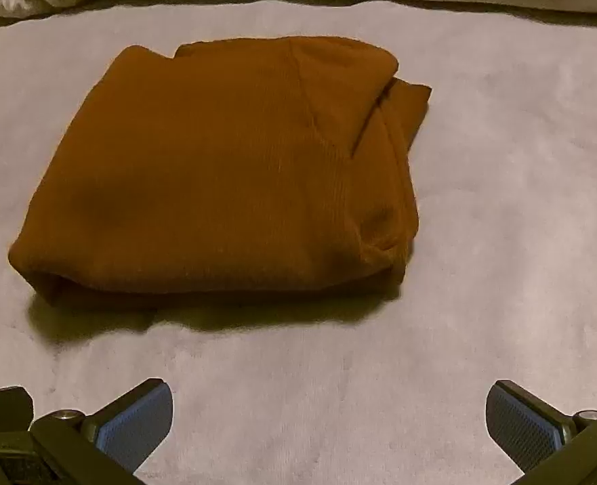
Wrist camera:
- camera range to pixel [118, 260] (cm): 24.8
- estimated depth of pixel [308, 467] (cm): 21.5
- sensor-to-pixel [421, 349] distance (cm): 24.7
